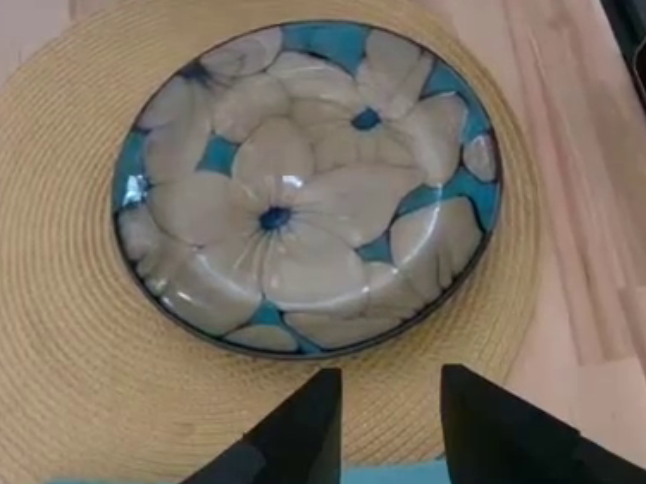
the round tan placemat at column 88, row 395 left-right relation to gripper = left
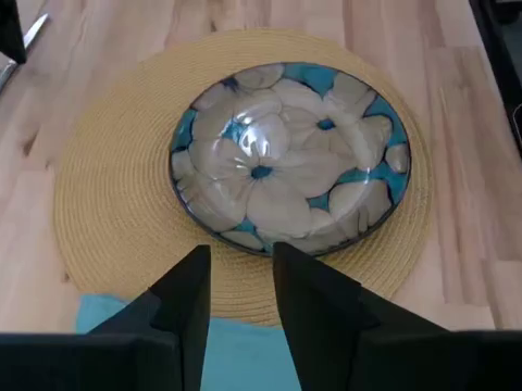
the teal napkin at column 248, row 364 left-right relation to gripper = right
